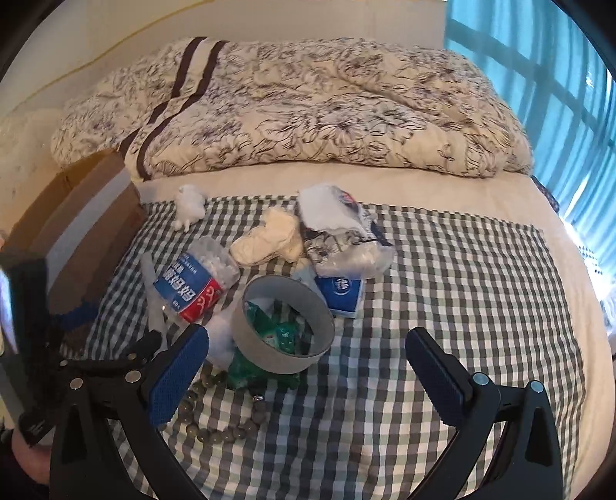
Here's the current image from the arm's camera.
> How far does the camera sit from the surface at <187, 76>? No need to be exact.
53 centimetres
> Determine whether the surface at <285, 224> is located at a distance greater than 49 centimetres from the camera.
no
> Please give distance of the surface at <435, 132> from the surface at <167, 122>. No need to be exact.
64 centimetres
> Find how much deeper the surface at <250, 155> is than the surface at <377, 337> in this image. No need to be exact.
20 centimetres
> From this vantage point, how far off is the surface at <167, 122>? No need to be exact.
48 centimetres
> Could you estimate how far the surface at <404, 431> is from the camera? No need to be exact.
15 centimetres
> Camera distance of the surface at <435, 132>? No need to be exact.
34 centimetres
